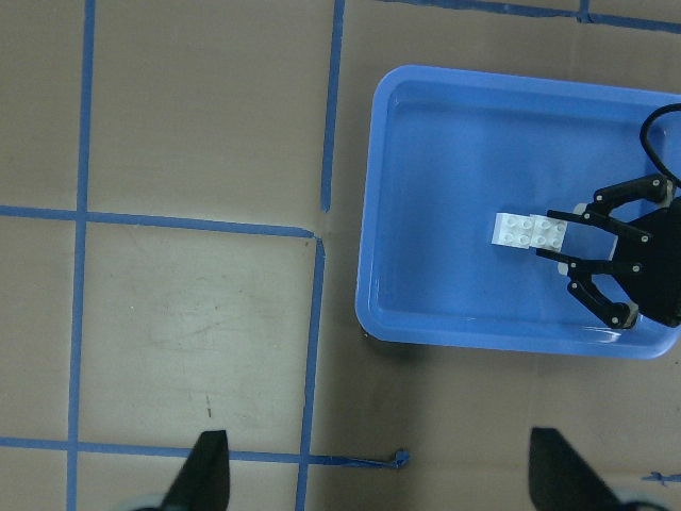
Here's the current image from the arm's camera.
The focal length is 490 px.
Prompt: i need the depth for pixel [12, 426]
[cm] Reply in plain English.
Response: The depth of pixel [12, 426] is 50.9 cm.

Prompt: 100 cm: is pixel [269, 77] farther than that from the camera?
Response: no

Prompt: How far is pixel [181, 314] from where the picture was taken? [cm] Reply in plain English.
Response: The camera is separated from pixel [181, 314] by 50.7 cm.

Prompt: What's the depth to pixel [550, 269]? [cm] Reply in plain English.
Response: Relative to the camera, pixel [550, 269] sits at a depth of 52.0 cm.

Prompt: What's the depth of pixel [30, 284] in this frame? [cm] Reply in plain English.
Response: The depth of pixel [30, 284] is 49.8 cm.

